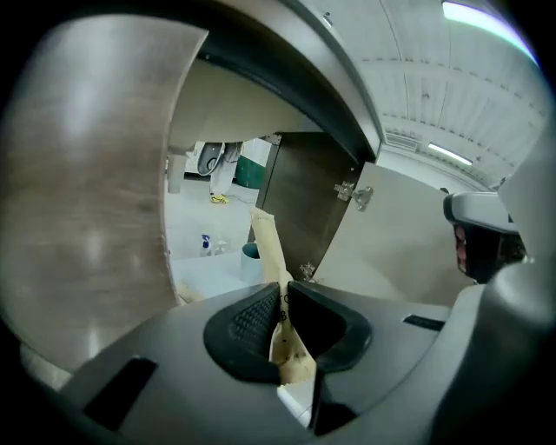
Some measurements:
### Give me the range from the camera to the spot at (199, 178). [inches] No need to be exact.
96

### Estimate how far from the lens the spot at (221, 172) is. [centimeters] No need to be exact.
138

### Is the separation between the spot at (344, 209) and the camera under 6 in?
Nope.

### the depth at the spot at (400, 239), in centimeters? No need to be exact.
22

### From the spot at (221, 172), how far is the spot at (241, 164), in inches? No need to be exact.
57

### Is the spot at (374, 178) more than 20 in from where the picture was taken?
Nope.

